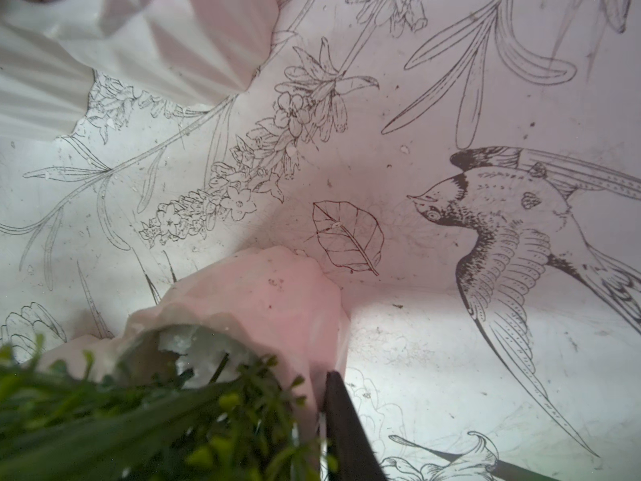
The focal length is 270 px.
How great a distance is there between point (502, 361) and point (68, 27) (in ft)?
0.729

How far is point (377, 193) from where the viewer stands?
0.145m

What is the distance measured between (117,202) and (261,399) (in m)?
0.174

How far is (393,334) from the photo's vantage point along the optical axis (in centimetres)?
15.5

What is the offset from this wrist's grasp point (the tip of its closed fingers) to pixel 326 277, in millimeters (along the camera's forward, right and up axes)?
(59, 7, 30)

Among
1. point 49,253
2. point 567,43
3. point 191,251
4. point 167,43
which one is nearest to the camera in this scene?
point 167,43

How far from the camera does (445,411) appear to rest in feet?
0.513

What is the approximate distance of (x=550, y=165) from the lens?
0.128 m

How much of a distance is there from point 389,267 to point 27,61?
0.218 m

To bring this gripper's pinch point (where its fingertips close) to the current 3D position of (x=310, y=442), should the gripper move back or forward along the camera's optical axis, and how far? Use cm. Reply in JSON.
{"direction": "back", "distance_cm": 2.7}

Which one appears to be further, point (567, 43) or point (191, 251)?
point (191, 251)

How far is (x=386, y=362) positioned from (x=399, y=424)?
0.037m

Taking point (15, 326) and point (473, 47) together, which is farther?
point (15, 326)

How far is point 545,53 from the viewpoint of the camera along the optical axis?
12.2 cm

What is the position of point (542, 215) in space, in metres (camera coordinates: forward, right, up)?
(0.132, 0.104, 0.011)

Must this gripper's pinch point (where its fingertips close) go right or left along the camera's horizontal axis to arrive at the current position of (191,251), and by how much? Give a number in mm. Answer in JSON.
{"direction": "left", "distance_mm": 81}

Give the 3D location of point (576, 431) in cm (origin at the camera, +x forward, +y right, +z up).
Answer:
(14.4, 12.9, -8.9)

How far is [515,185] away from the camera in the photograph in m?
0.132

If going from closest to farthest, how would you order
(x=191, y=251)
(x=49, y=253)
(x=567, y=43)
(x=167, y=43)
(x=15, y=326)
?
(x=167, y=43)
(x=567, y=43)
(x=191, y=251)
(x=49, y=253)
(x=15, y=326)

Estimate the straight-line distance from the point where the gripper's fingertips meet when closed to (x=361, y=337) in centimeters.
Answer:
6.9

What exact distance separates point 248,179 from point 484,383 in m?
0.167

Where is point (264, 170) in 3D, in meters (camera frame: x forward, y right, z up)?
(0.155, -0.033, 0.038)

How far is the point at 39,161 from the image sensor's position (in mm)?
186

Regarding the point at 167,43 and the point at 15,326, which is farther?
the point at 15,326

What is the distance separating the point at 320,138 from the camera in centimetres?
14.6

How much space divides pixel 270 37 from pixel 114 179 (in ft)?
0.439

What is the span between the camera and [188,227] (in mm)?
171
